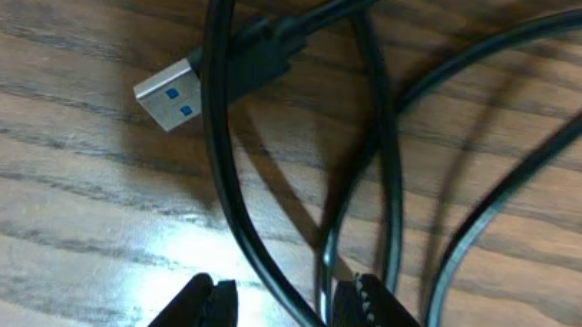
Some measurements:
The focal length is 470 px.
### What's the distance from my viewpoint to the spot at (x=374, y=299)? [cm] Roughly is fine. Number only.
8

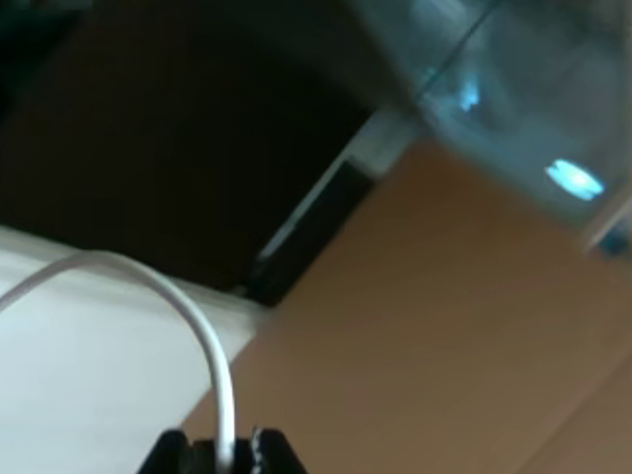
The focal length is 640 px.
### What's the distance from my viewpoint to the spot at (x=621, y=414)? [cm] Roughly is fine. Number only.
83

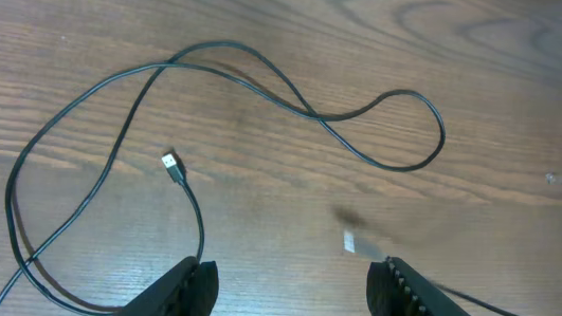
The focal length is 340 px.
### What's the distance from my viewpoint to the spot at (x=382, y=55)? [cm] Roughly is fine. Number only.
45

